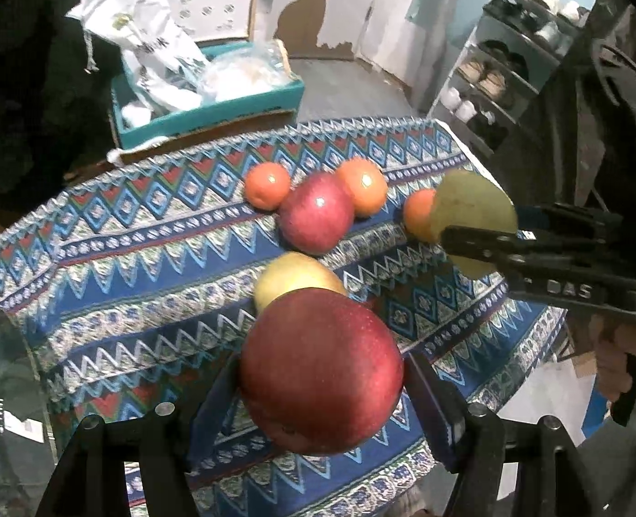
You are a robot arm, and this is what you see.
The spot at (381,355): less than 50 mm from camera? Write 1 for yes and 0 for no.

0

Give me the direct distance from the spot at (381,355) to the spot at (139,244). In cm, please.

Approximately 23.3 cm.

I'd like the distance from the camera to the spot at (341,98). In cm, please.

About 117.4 cm from the camera.

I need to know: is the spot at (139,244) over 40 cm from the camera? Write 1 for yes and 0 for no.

0

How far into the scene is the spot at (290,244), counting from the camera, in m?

Maybe 0.271 m.

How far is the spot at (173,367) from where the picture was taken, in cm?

18.0 cm.

